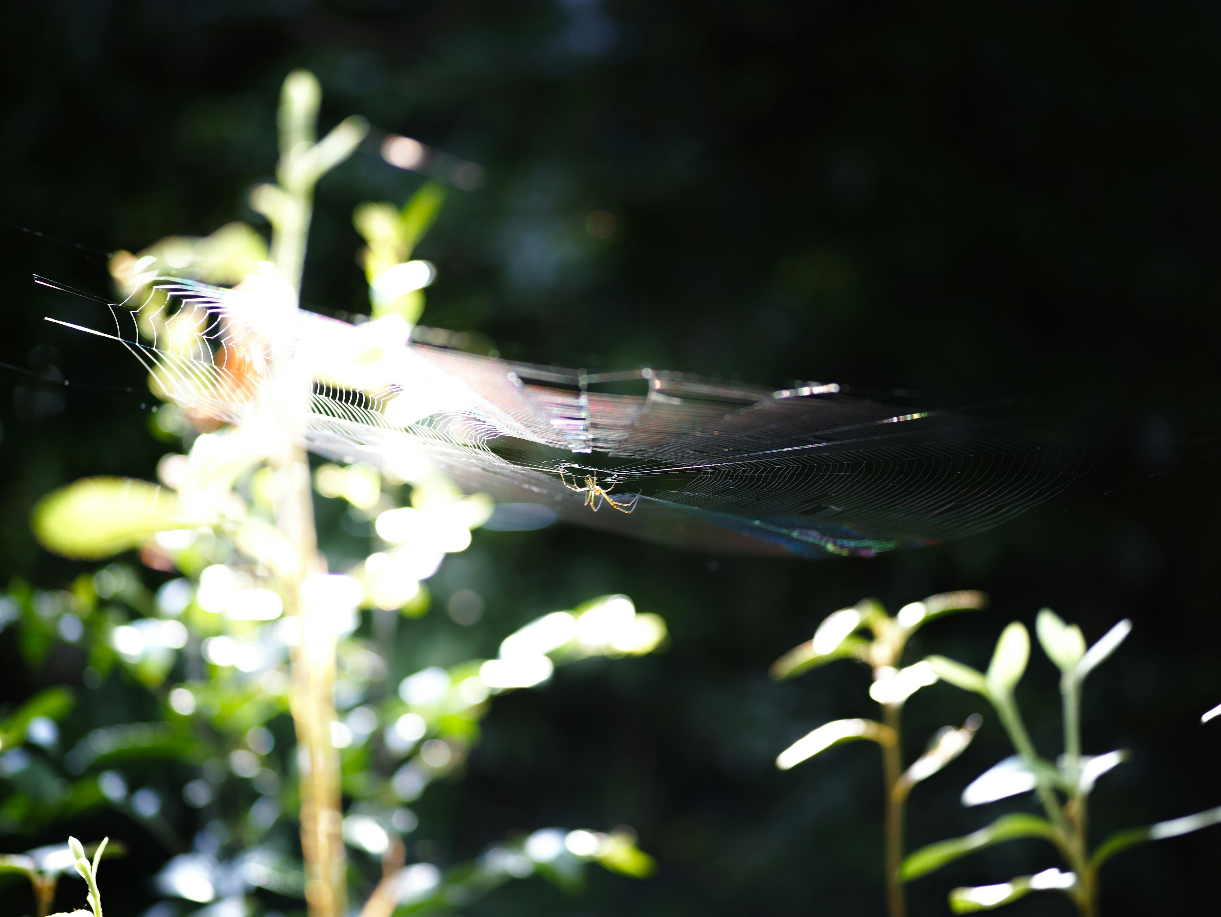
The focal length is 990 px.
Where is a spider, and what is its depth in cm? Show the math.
Pixel: (598, 493)
Endpoints: (559, 479), (635, 507)
Apparent size = √((635 - 559)² + (507 - 479)²) = 81 px
Real size ≈ 2.1 cm
Depth = focal length · real size / apparent size = 990 · 2.1 / 81 = 25.7 cm
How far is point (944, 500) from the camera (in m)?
0.21
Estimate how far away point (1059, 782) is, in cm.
19.2
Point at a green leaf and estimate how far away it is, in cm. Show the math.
Pixel: (973, 844)
Endpoints: (899, 870), (1044, 819)
Apparent size = √((1044 - 899)² + (870 - 819)²) = 154 px
Real size ≈ 3.0 cm
Depth = focal length · real size / apparent size = 990 · 3.0 / 154 = 19.3 cm
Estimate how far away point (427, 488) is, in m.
0.29
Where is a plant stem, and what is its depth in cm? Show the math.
Pixel: (1031, 760)
Endpoints: (1000, 696), (1067, 839)
Apparent size = √((1067 - 1000)² + (839 - 696)²) = 158 px
Real size ≈ 3.2 cm
Depth = focal length · real size / apparent size = 990 · 3.2 / 158 = 20.1 cm
